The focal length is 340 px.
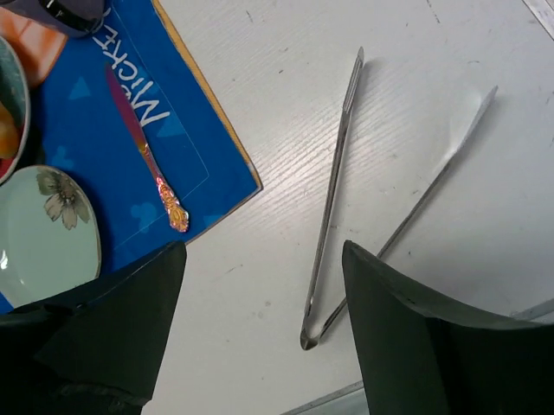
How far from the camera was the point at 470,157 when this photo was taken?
0.284m

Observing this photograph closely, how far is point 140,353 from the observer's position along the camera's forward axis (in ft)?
0.342

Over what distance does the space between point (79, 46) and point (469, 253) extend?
490 millimetres

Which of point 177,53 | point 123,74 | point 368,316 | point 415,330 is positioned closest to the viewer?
point 415,330

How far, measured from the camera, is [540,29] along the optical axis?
0.866ft

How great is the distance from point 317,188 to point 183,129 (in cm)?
16.3

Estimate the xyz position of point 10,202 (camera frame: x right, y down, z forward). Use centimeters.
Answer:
(-35.4, -1.3, 44.5)

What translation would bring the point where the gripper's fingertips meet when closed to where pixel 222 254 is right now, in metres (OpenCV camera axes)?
(-0.052, 0.028, 0.214)

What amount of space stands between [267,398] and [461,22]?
399 mm

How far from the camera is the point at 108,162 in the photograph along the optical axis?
0.404m

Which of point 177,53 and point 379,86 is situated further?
point 177,53

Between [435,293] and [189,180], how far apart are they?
0.318m

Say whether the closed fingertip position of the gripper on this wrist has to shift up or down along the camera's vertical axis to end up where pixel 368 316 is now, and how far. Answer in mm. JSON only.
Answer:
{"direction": "down", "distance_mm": 17}

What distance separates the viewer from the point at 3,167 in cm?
43.5

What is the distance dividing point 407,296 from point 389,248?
0.231 metres

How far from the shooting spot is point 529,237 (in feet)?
0.895

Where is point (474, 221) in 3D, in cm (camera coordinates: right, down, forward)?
(16.7, 0.8, 28.5)

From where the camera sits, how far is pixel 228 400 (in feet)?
1.213

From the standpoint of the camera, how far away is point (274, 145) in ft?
1.113

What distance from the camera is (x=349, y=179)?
317mm

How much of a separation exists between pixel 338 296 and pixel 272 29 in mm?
271

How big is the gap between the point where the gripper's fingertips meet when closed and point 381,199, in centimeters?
19.1

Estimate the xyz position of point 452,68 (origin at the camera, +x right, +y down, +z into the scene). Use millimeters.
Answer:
(149, -122, 285)

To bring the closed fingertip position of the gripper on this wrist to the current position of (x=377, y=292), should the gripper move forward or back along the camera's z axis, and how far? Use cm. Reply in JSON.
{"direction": "back", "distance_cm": 4.9}

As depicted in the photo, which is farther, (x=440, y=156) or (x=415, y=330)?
(x=440, y=156)

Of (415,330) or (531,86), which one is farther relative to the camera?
(531,86)

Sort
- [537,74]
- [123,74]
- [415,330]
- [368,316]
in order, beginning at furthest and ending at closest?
[123,74]
[537,74]
[368,316]
[415,330]
